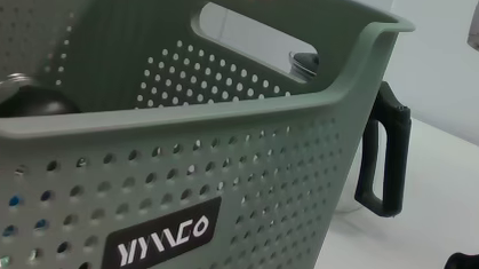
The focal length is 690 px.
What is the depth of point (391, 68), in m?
1.027
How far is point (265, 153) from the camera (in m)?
0.308
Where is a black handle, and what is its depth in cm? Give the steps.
Position in the image: (388, 111)
Edges: (376, 214), (393, 95)
Size in the image = √((393 − 376)² + (214 − 95)²) = 120 px
Actual size ≈ 9.9 cm
Distance = focal length × actual size ÷ size in the image = 690 × 9.9 ÷ 120 = 56.9 cm
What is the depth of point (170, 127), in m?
0.243
